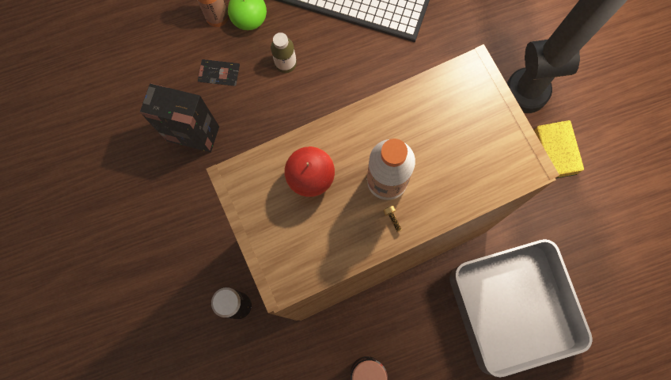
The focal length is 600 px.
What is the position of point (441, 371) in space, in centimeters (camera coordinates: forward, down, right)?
(116.6, 35.3, 20.7)

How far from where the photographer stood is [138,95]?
1315 mm

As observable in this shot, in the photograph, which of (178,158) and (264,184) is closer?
(264,184)

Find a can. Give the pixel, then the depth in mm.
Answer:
(231, 303), 1073 mm

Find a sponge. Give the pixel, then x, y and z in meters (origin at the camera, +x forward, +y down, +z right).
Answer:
(561, 147), at (1.226, -0.086, 0.462)

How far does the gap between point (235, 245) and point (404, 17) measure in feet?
2.029

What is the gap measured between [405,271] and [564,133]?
0.433m

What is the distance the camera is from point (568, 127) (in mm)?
1235

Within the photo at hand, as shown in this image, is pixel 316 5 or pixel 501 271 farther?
pixel 316 5

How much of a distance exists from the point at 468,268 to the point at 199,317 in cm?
54.9

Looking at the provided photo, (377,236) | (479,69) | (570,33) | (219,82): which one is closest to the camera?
(377,236)

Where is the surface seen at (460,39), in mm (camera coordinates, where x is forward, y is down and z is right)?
(1329, -332, 276)

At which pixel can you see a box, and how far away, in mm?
(180,117), 1115 mm

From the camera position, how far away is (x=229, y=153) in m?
1.279

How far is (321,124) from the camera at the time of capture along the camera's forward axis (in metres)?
0.831

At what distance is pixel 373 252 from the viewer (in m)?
0.787

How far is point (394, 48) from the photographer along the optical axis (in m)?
1.328

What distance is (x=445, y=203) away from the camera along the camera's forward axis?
0.801 metres

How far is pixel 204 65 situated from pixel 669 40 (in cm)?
102.5

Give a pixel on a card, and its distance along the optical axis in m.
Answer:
(218,72), 1.323 m

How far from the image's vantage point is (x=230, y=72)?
4.337 feet
